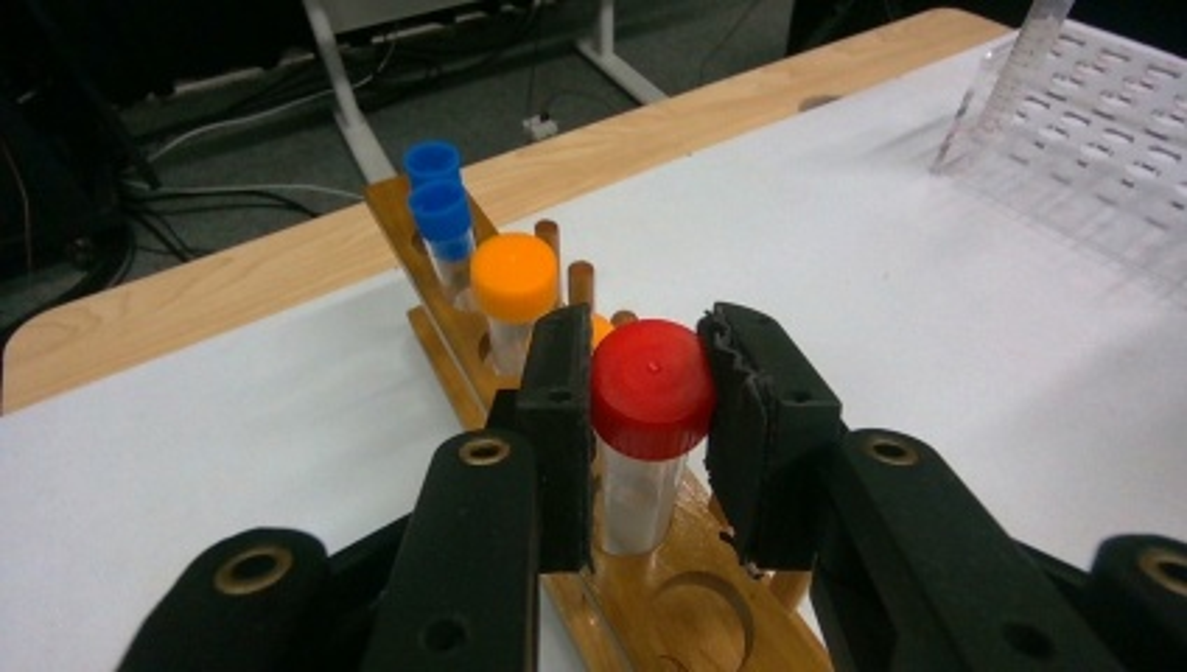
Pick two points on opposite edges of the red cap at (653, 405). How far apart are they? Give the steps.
Physical span ≈ 2.2 cm
Opposite edges: (653, 320), (653, 460)
Apparent span = 460 - 320 = 140 px
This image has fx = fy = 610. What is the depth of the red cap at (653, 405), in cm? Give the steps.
Depth = focal length · physical span / apparent span = 610 · 2.2 / 140 = 9.6 cm
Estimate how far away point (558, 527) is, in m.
0.08
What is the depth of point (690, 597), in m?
0.13
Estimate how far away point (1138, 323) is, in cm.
29.6
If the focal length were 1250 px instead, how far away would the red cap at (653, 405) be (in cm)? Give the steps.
Depth = focal length · physical span / apparent span = 1250 · 2.2 / 140 = 19.6 cm
